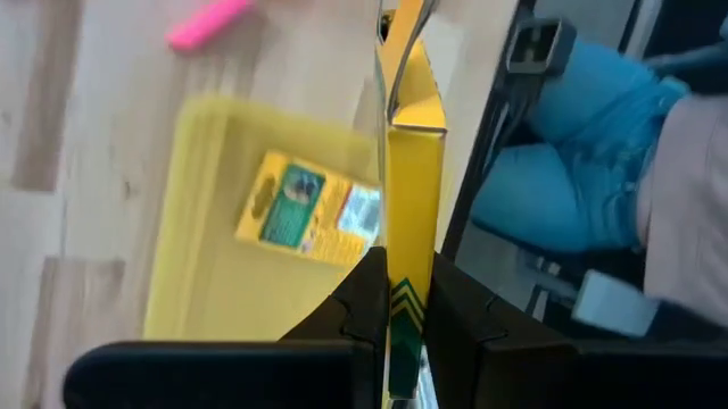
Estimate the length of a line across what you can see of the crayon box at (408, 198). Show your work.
Physical size: about 1.1 cm
Endpoints: (384, 199), (439, 198)
Size in the image = sqrt((439 - 384)^2 + (199 - 198)^2) = 55 px
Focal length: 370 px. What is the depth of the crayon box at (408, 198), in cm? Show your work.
Distance = focal length * physical size / size in the image = 370 * 1.1 / 55 = 7.4 cm
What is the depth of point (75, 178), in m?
0.228
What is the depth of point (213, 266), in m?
0.283
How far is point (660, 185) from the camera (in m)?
0.598
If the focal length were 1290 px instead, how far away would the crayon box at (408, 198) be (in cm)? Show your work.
Distance = focal length * physical size / size in the image = 1290 * 1.1 / 55 = 25.8 cm
